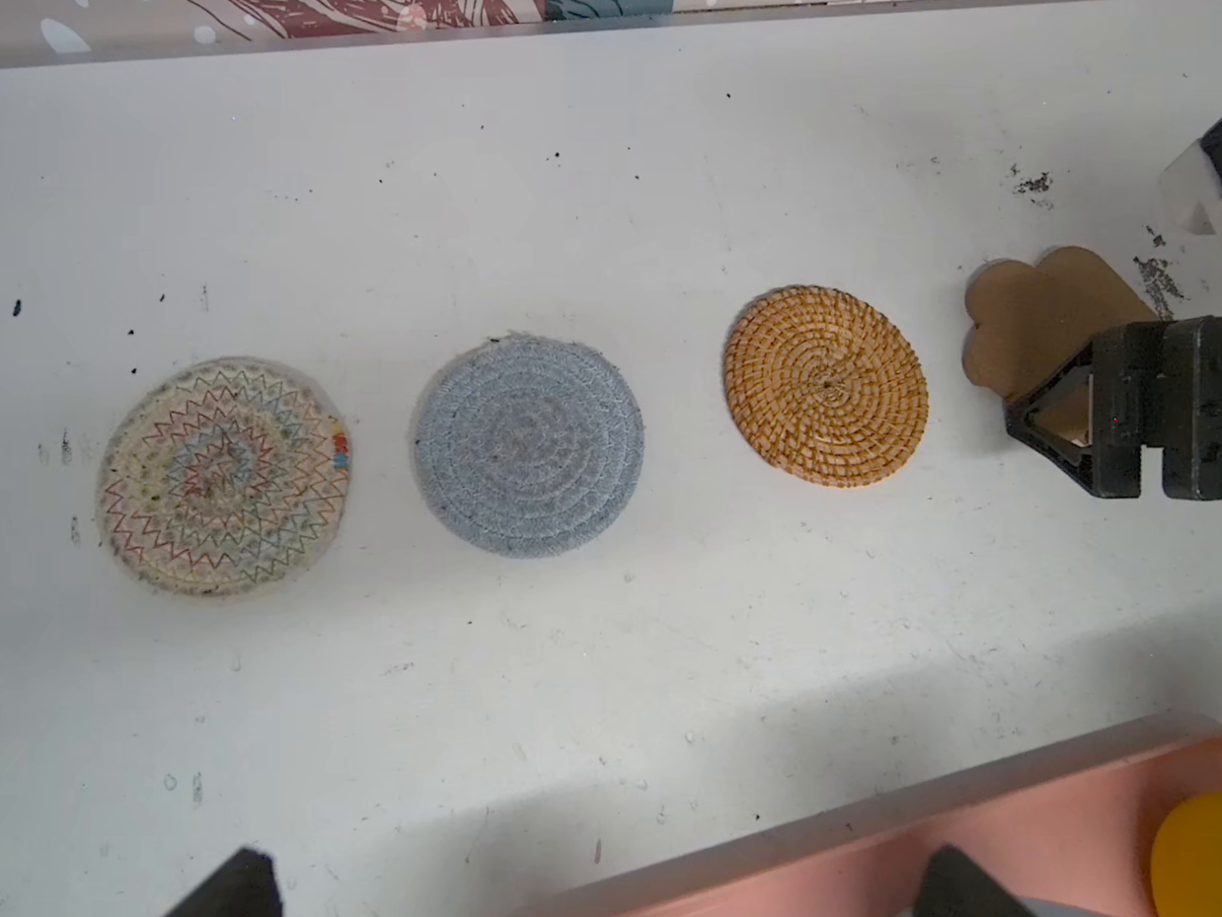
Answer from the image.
Check whether the width of the grey-blue woven round @ 528,444 is under 200 mm.
Yes

Is the tan rattan round @ 826,387's width bigger than 200 mm?
No

In the actual world, the grey-blue woven round @ 528,444 is how far from the tan rattan round @ 826,387? (in mm)
156 mm

Farther one, the grey-blue woven round @ 528,444 or the brown flower-shaped cork coaster?
The brown flower-shaped cork coaster

